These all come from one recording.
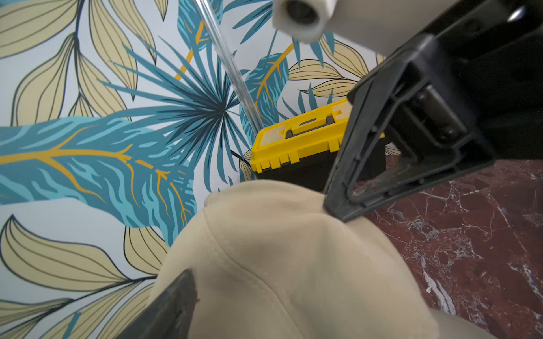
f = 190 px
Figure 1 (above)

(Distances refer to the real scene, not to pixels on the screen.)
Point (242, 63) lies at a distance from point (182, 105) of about 265 mm.
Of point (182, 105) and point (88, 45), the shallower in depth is point (88, 45).
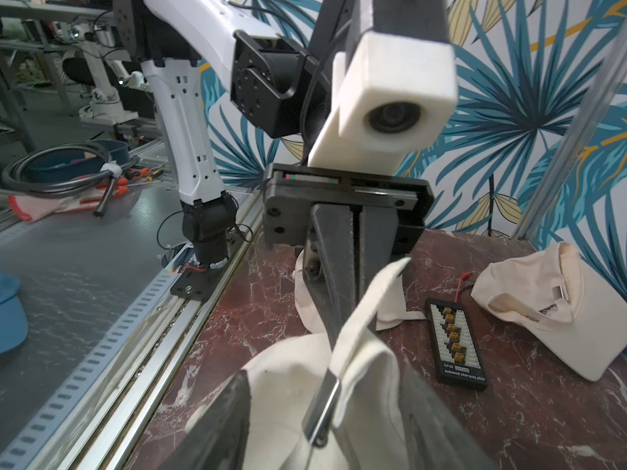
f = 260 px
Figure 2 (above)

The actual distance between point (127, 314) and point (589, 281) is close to 790 mm.
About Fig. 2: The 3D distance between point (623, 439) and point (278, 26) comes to 885 mm.
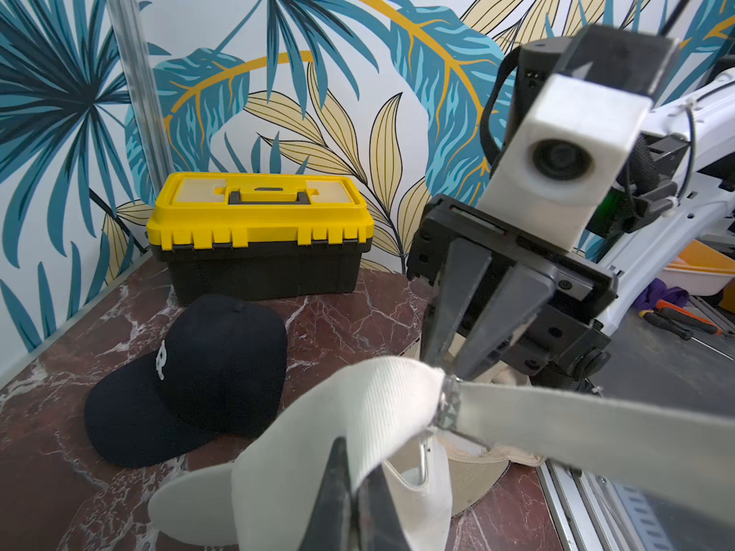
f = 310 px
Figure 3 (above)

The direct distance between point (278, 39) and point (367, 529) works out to 671 mm.
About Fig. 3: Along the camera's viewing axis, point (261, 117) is 612 mm out.
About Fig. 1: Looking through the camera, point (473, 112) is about 89 mm away.
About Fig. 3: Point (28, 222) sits 423 mm from the camera.
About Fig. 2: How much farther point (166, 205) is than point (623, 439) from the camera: 391 mm.
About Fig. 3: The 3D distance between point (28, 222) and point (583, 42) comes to 646 mm.
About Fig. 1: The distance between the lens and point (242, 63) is 679 mm.
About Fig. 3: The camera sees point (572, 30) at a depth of 523 mm.
